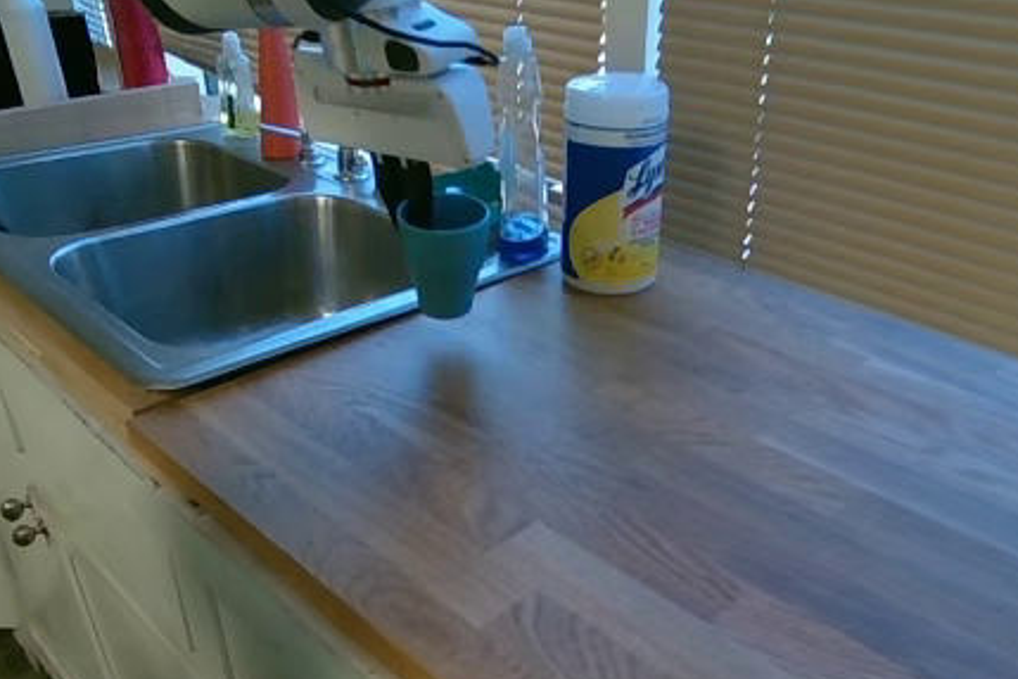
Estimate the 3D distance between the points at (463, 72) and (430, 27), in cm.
4.1
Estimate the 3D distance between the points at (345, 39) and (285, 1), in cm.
10.0
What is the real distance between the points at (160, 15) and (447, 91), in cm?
21.1
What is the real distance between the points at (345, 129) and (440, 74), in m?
0.138
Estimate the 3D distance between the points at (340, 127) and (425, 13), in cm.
13.6
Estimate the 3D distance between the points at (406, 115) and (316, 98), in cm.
10.6
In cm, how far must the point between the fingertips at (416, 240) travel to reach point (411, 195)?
5.5
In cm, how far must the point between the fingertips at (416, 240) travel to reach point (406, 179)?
7.0
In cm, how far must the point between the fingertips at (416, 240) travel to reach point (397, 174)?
7.1
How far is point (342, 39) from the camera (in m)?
0.733
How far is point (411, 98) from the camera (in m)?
0.764
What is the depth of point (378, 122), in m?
0.798
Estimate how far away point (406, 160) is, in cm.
81.4
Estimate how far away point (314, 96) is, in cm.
82.6
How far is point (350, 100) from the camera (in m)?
0.804
